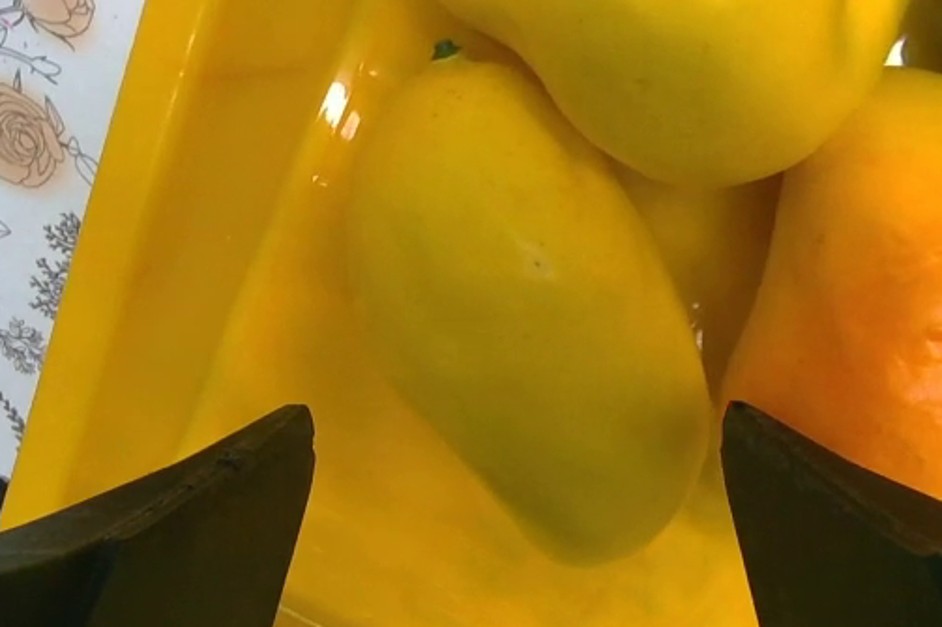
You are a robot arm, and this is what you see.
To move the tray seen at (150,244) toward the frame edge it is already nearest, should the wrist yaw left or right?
right

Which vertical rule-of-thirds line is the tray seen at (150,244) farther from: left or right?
right

